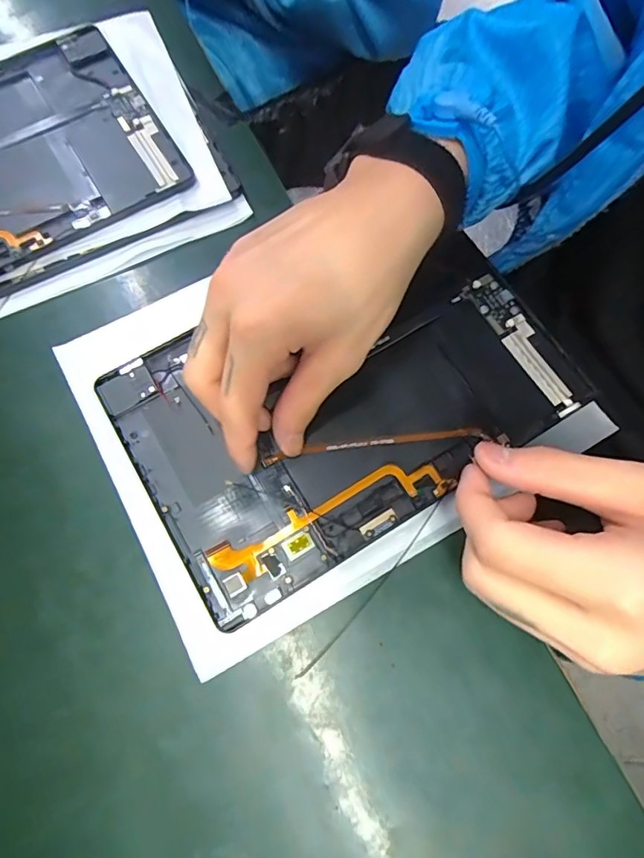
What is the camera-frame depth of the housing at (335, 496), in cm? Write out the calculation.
Edge pixels: (157, 515), (515, 294)
Real size across the line of sight ≈ 23.5 cm
Apparent size = √((515 - 157)² + (515 - 294)²) = 421 px
Focal length ≈ 500 px
Depth = focal length · real size / apparent size = 500 · 23.5 / 421 = 27.9 cm
